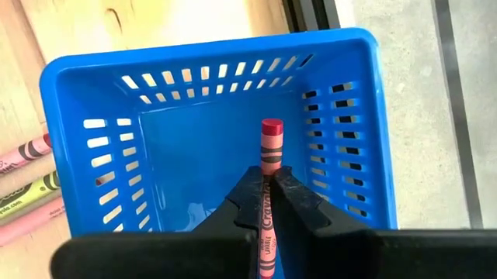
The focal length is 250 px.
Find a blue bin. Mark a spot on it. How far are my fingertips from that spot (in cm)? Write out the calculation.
Where the fingertips would meet: at (273, 182), depth ≈ 10.9 cm
Blue bin: at (156, 111), depth ≈ 13.1 cm
Forward = object depth - fingertip depth = 13.1 - 10.9 = 2.2 cm
Right of the fingertips ≈ -5.9 cm
Down from the fingertips ≈ -3.3 cm
Total distance = sqrt(forward^2 + right^2 + down^2) = sqrt(2.2^2 + (-5.9)^2 + (-3.3)^2) = 7.1 cm
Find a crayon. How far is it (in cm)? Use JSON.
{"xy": [36, 147], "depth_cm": 11.9}
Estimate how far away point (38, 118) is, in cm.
12.4
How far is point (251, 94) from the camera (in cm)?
13.9
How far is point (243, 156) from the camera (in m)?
0.142
